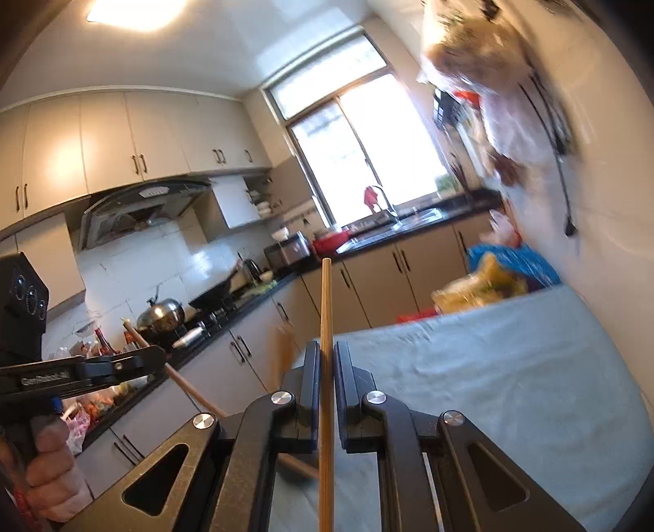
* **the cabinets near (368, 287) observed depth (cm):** 164
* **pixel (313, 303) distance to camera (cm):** 188
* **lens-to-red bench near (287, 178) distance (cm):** not in frame
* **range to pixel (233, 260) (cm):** 203
